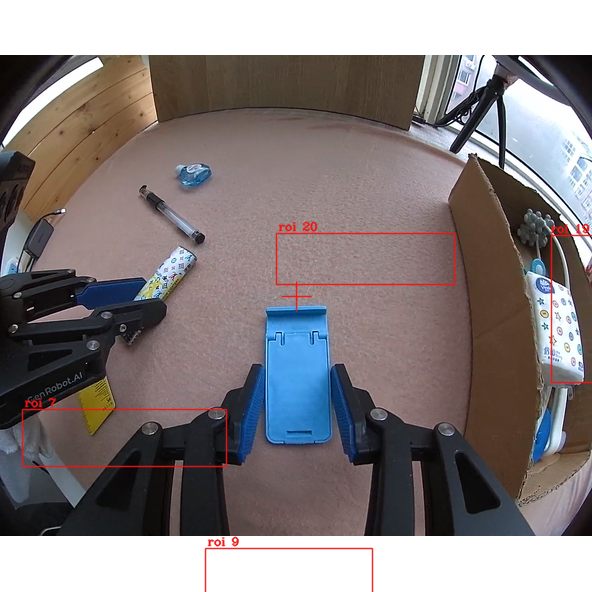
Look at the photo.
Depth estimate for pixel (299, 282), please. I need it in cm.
14.6 cm.
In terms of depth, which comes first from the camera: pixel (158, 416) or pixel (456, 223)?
Pixel (158, 416).
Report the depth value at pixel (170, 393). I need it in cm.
12.2 cm.
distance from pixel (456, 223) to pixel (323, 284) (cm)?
14.3 cm.
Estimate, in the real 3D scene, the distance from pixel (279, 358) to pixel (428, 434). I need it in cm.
8.3 cm.
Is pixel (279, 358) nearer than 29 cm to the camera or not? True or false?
True.
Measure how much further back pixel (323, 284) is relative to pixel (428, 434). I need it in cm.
7.8 cm.
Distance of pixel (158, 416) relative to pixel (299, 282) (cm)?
12.9 cm.
